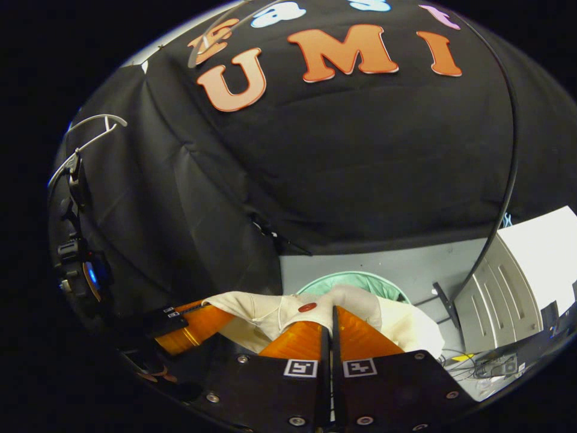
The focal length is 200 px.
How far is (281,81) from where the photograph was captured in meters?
0.568

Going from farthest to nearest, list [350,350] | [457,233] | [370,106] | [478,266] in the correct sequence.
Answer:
[457,233] → [370,106] → [478,266] → [350,350]

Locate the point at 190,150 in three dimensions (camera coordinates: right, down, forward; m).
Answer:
(-0.504, -0.362, 0.815)

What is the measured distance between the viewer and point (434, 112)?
46.0 centimetres

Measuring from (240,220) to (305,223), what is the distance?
0.345 metres

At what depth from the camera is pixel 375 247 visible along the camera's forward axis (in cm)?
87.2

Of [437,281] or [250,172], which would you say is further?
[250,172]

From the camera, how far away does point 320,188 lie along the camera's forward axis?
0.835 meters

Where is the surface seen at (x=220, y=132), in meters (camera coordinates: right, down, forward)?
(-0.341, -0.446, 0.795)

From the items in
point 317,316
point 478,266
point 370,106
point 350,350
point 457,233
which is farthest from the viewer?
point 457,233

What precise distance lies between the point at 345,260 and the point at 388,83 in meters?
0.927

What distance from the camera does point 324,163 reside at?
75.3cm

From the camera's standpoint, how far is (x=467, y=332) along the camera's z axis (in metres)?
0.322

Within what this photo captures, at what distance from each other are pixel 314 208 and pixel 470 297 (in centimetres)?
80.8

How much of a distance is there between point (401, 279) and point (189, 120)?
4.290ft

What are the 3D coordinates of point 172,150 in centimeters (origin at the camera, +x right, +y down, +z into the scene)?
(-54.9, -33.4, 71.7)

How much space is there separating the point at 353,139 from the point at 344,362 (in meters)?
0.749

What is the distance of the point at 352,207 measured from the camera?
2.756 feet

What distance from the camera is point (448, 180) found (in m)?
0.591

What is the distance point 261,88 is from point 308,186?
53.4 centimetres

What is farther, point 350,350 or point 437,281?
point 437,281

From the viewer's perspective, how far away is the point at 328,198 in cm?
85.6

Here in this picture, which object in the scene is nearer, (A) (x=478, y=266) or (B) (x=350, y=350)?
(B) (x=350, y=350)
